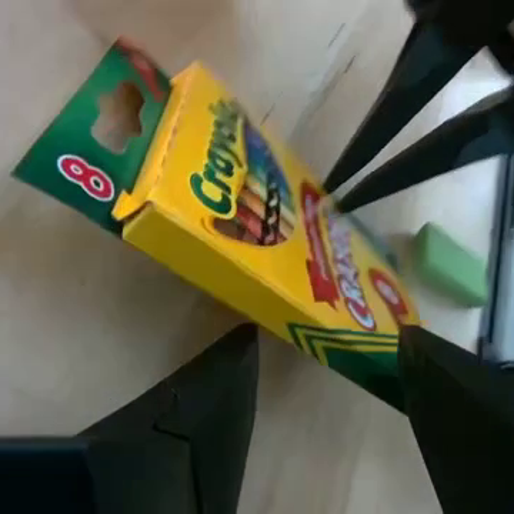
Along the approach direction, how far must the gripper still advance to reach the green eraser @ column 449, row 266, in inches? 3.6 in ahead.
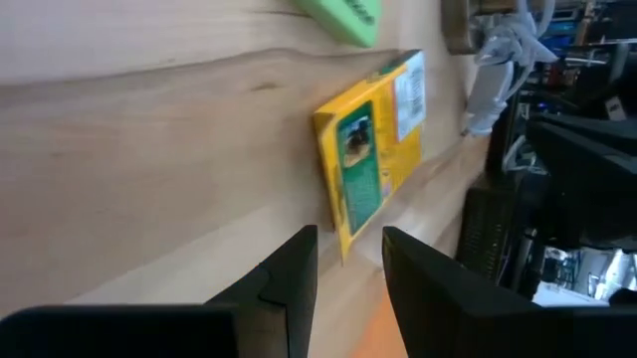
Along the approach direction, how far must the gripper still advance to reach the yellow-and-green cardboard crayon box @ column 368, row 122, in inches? 2.3 in ahead.
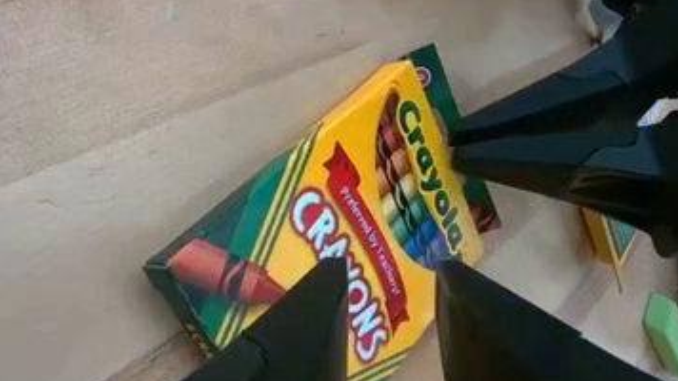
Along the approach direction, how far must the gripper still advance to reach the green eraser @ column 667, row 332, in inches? 7.3 in ahead.
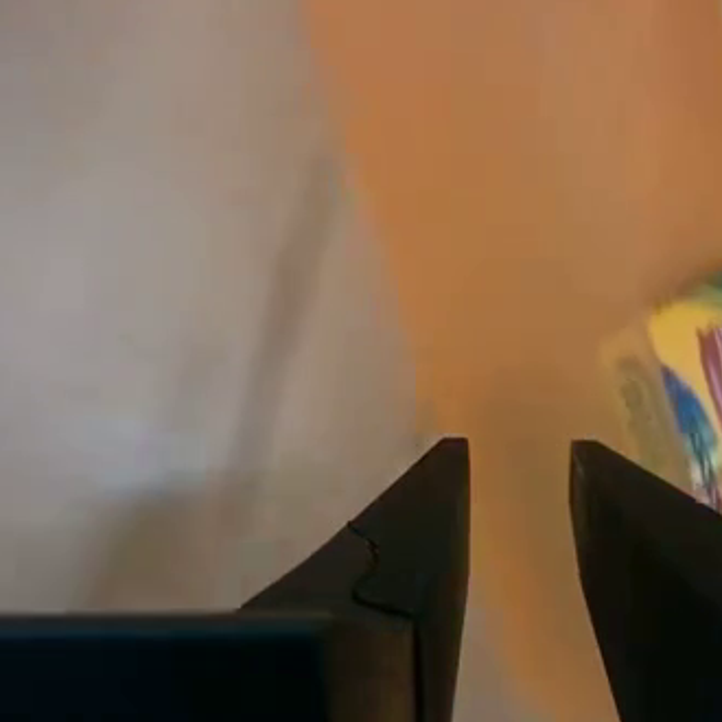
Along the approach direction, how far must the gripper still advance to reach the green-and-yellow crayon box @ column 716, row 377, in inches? 4.0 in ahead.
